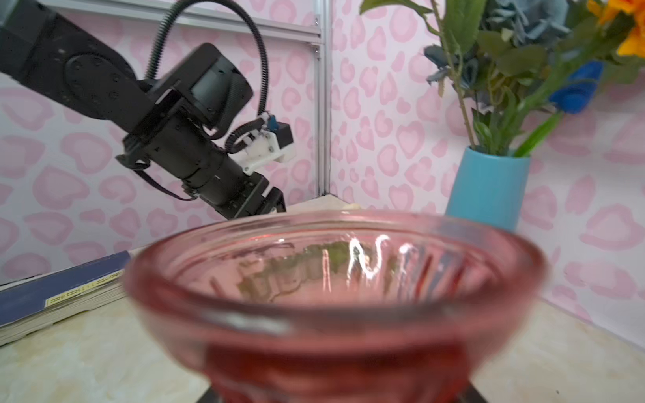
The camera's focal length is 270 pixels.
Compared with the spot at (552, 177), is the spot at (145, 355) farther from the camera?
No
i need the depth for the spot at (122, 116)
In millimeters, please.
247 millimetres
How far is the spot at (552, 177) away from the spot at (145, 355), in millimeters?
599 millimetres
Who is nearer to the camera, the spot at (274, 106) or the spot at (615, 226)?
The spot at (615, 226)
